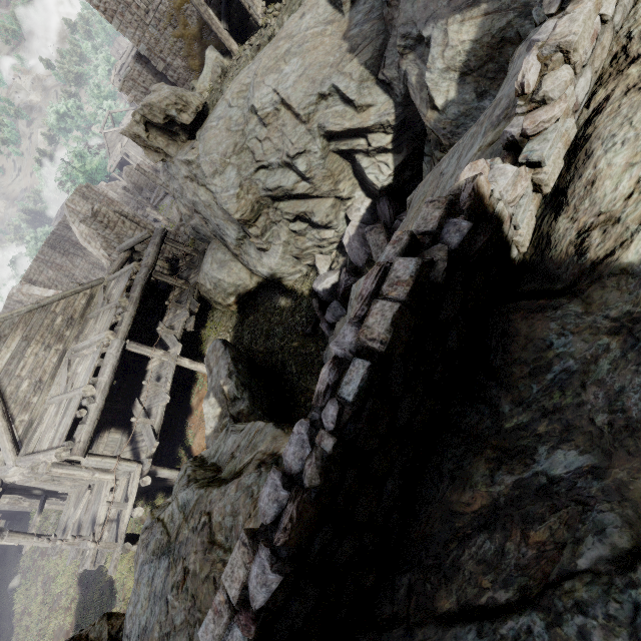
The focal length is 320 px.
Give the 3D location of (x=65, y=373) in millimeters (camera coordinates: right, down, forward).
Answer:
(-10265, 2117, 12906)

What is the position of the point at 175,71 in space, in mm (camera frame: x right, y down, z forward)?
(-10534, -18116, 23328)

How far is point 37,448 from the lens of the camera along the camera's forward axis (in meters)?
11.4

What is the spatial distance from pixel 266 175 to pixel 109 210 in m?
15.7

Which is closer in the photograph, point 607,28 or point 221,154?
point 607,28

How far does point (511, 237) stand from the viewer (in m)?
1.93

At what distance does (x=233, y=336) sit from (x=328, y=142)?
9686 millimetres

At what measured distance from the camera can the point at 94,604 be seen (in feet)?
51.0

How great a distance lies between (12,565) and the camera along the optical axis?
88.8ft

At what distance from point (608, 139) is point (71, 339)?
17770 millimetres

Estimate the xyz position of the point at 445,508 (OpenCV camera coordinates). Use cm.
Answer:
(64, 96, 164)

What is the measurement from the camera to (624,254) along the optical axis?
1.55 metres

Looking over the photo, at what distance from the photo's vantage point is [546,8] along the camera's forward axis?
6.08 feet

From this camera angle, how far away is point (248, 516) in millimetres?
2453

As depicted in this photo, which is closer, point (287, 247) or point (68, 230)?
point (287, 247)

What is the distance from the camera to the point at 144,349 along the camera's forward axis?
1376 centimetres

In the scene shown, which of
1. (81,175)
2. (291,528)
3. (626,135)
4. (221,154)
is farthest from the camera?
(81,175)

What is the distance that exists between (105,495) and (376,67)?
1696 centimetres

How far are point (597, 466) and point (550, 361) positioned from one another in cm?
47

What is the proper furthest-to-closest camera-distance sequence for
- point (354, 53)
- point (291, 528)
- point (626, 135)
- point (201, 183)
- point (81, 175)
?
point (81, 175)
point (201, 183)
point (354, 53)
point (626, 135)
point (291, 528)

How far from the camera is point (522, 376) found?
1.63 m

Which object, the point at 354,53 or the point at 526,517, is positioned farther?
the point at 354,53

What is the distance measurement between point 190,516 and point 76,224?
34.4m
